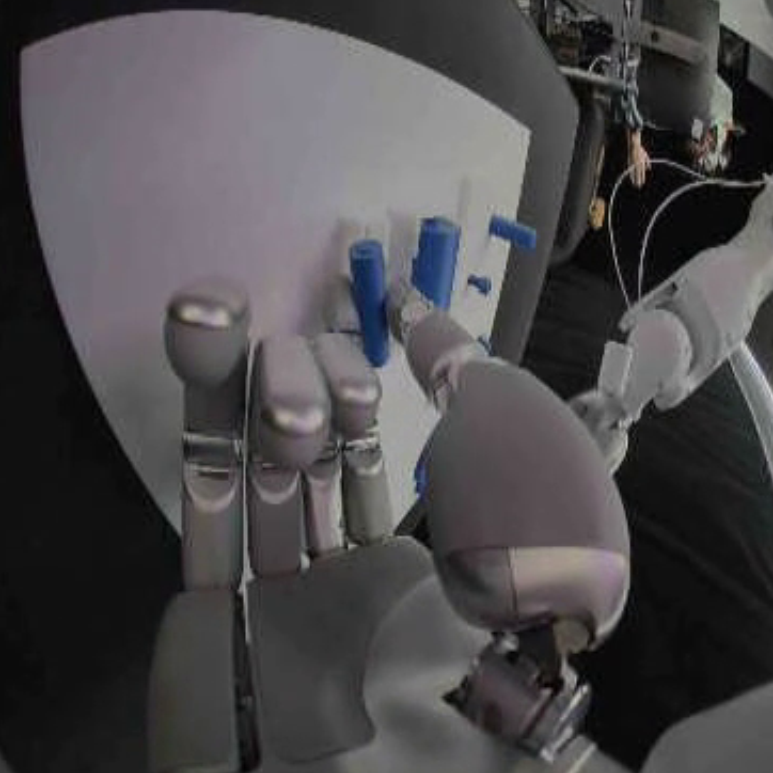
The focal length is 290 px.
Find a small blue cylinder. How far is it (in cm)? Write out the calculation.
Pixel: (432, 274)
Edge pixels: (415, 259), (456, 265)
Apparent size = sqrt((456 - 415)**2 + (265 - 259)**2) = 41 px
True size ~ 2.2 cm
Depth = focal length * true size / apparent size = 290 * 2.2 / 41 = 15.6 cm
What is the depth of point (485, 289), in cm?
22.9
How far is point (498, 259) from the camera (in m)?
0.30
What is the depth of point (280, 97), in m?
0.08
